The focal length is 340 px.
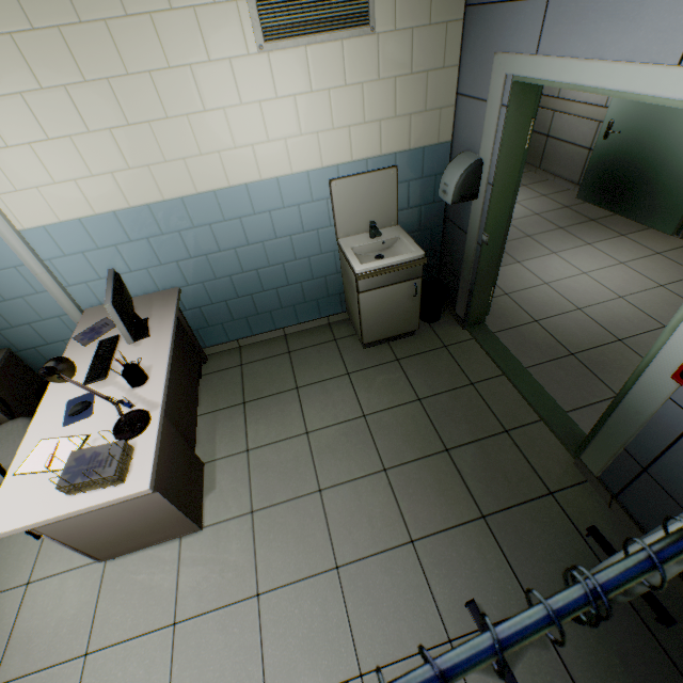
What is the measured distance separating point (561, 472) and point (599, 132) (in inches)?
188

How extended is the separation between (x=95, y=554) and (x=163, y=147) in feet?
9.00

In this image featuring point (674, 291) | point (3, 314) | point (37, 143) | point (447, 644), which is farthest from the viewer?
point (674, 291)

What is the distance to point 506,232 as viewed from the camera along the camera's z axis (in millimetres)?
2939

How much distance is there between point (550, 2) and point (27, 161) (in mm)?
3217

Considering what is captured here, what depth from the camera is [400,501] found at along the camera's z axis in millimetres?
2377

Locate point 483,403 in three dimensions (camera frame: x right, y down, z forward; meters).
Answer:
(1.19, 0.52, 2.86)

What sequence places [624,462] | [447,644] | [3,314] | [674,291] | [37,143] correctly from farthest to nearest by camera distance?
[674,291]
[3,314]
[37,143]
[624,462]
[447,644]

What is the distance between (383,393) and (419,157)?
2.05 m

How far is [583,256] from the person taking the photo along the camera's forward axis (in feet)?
13.8

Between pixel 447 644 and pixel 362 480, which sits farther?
pixel 362 480

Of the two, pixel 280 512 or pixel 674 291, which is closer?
pixel 280 512

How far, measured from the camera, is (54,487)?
1783 millimetres

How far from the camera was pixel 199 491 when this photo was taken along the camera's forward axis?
8.04 feet

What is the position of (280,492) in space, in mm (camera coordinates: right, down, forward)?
(-452, 1112, 2516)

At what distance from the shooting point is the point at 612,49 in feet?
4.95

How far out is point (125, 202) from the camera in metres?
2.55

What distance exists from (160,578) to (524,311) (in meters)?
3.88

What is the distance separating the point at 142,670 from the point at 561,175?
760 centimetres

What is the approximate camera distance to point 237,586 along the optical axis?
6.97 ft

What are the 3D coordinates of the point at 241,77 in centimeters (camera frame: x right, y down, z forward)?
(-66, -175, 226)

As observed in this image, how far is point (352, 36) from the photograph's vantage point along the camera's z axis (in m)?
2.26
